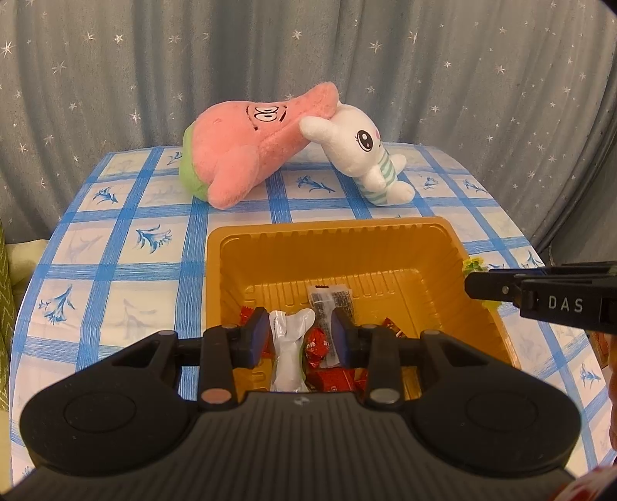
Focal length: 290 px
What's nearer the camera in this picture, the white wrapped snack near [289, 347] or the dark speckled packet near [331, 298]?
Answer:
Going with the white wrapped snack.
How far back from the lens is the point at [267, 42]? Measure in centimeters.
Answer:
It's about 45 cm away.
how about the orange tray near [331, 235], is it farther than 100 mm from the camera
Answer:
Yes.
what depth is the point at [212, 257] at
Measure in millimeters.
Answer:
Maybe 247 mm.
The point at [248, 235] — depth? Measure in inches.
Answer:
Roughly 11 in.
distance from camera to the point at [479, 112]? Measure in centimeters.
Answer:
That's 61 cm.
